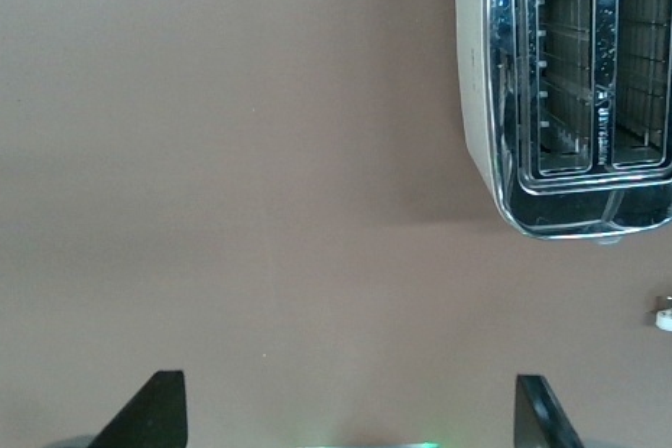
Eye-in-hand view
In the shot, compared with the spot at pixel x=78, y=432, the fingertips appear higher.
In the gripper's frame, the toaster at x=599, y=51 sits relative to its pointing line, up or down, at 5 inches up.
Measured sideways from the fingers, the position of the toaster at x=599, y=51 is 6 inches right.
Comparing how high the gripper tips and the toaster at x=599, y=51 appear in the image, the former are lower.
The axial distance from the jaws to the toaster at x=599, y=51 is 9 inches.
